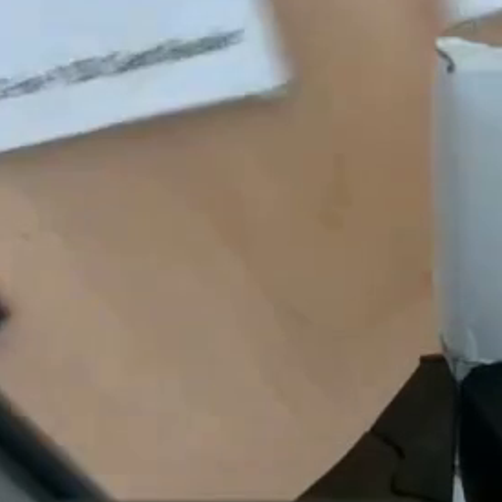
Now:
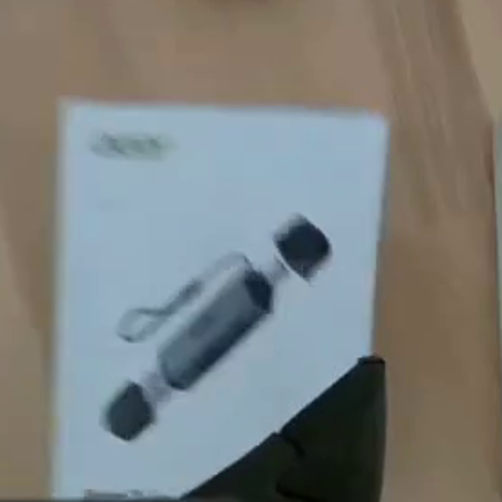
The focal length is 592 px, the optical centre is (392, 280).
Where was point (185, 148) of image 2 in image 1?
out of view
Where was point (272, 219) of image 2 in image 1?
out of view
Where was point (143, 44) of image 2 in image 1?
out of view
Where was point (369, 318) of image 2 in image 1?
out of view
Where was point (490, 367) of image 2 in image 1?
out of view
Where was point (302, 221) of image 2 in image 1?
out of view
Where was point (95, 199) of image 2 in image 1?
out of view
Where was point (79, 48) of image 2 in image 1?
out of view
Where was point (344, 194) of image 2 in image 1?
out of view
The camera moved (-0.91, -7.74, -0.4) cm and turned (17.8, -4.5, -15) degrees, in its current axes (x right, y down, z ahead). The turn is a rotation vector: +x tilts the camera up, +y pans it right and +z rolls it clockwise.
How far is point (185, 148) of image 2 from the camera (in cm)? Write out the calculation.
In image 1: out of view, so can't triangulate
Estimated depth ~ 16.4 cm
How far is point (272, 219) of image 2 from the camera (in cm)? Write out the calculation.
In image 1: out of view, so can't triangulate
Estimated depth ~ 16.5 cm
